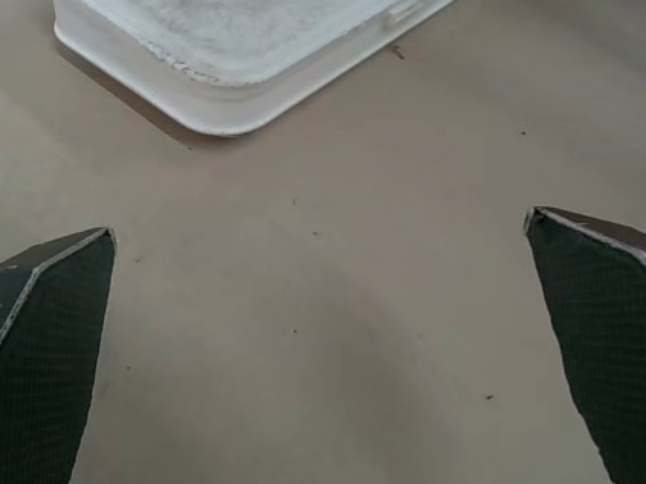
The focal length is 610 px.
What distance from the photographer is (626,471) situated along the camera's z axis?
7.9 centimetres

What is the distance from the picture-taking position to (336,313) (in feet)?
0.498

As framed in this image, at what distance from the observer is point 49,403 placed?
2.80 inches

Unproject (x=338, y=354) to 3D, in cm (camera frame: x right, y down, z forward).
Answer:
(0.3, 2.7, 14.5)

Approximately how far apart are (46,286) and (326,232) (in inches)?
4.03

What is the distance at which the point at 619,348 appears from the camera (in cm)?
8.0

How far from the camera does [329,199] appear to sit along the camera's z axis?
0.175 meters

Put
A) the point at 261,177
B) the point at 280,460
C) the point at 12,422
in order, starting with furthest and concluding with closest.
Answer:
the point at 261,177 > the point at 280,460 > the point at 12,422

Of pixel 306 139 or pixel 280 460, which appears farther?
pixel 306 139

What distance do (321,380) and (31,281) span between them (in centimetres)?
8.3

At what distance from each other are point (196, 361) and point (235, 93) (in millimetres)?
70

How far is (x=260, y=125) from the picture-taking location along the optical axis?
7.04 inches

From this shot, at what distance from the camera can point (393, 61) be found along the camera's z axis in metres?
0.229

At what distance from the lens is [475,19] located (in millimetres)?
257

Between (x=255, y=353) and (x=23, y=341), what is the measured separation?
3.11 inches

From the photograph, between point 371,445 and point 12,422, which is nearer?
point 12,422

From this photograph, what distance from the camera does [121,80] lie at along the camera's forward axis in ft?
0.569

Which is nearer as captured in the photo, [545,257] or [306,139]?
[545,257]

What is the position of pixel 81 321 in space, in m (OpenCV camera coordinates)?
(-0.034, 0.011, 0.083)

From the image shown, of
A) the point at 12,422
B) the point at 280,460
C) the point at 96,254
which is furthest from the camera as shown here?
the point at 280,460

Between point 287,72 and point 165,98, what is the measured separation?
3.5 centimetres

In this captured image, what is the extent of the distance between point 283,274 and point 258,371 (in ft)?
0.092

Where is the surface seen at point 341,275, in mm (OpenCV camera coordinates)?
(4, 9, 159)
